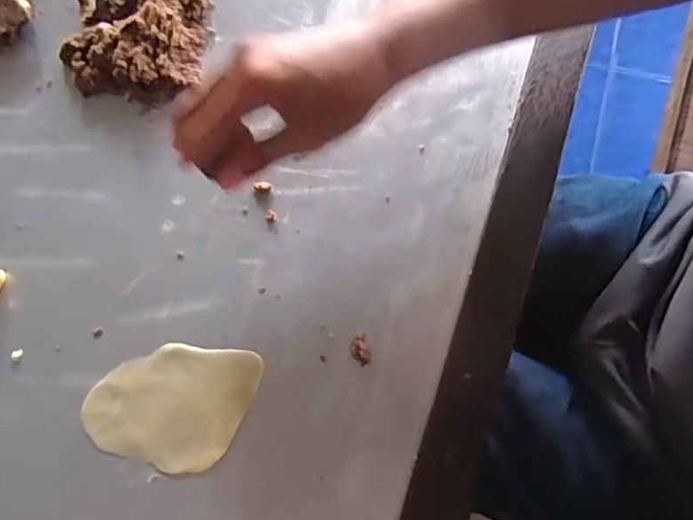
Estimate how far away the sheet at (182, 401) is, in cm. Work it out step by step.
Endpoints: (81, 406), (251, 406)
Actual size ≈ 10.2 cm
Size in the image = 251 − 81 = 170 px
Focal length ≈ 540 px
Distance from the camera = focal length × actual size / size in the image = 540 × 10.2 / 170 = 32.4 cm
